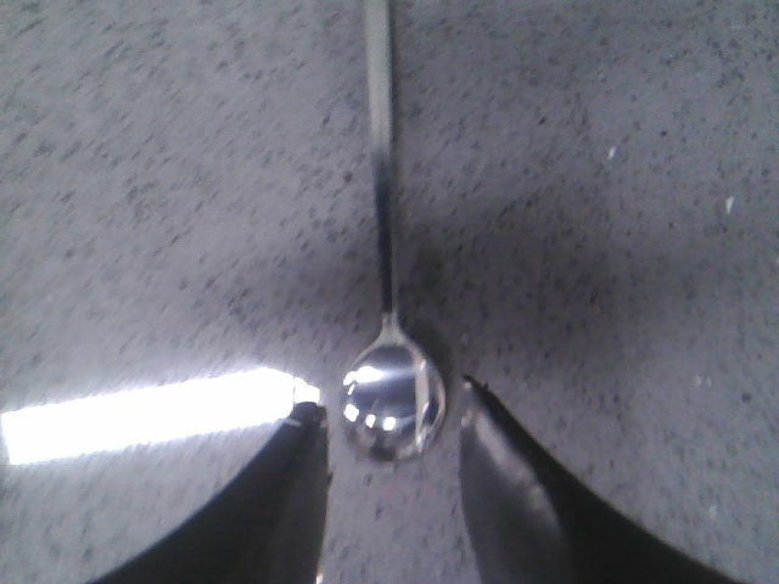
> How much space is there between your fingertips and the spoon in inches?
3.8 inches
